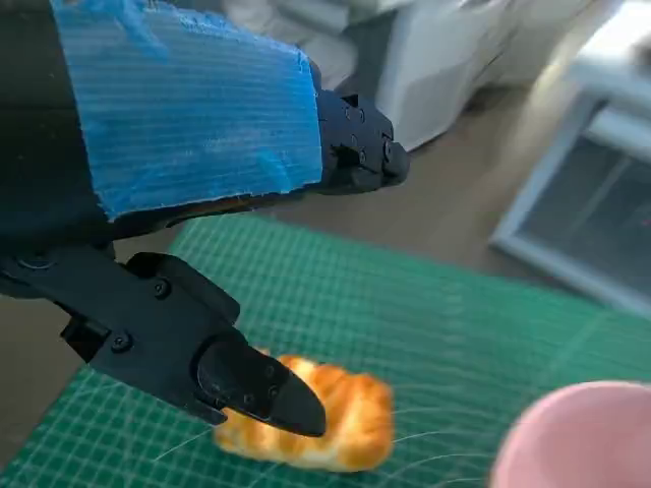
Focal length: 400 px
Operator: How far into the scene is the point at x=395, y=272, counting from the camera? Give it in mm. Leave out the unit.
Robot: 382
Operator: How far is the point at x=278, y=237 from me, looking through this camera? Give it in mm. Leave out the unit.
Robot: 392
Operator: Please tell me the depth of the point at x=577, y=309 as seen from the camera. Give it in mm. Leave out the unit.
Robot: 380
